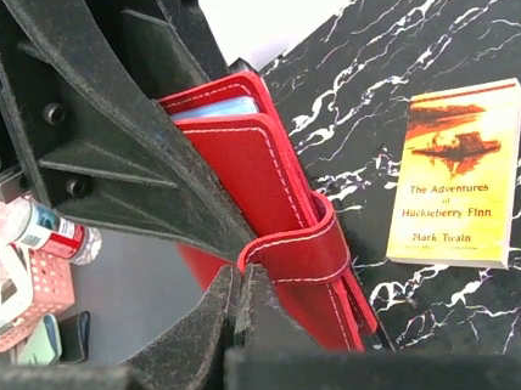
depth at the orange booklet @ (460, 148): 49.7 cm
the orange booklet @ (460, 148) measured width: 10.7 cm
